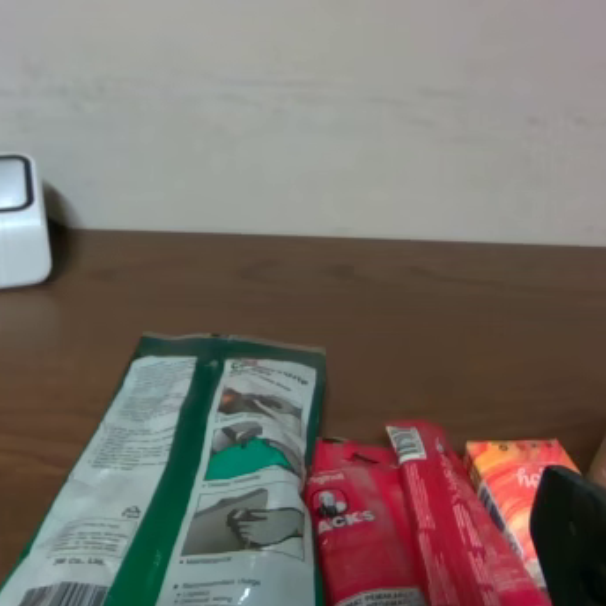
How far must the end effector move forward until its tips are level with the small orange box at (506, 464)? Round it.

0.17 m ahead.

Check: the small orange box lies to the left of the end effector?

No.

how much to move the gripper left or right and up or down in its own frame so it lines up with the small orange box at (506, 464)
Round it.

Shift 0.14 m to the right and 0.12 m down.

